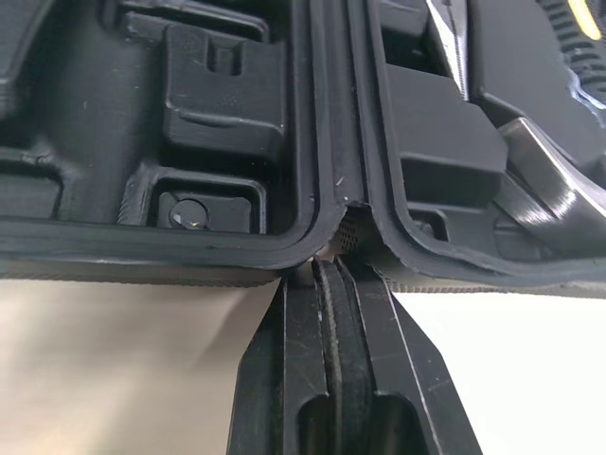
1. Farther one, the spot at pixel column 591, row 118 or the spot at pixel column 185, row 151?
The spot at pixel column 591, row 118 is further.
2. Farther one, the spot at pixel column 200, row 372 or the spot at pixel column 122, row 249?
The spot at pixel column 200, row 372 is further.
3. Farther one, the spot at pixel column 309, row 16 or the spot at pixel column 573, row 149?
The spot at pixel column 573, row 149 is further.
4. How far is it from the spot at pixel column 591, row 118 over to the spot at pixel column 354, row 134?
Close to 10.5 cm.
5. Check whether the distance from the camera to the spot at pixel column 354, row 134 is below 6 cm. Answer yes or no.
no
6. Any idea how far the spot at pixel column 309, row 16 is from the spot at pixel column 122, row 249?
The distance is about 8.2 cm.
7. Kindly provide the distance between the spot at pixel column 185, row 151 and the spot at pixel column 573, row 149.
Just about 12.7 cm.
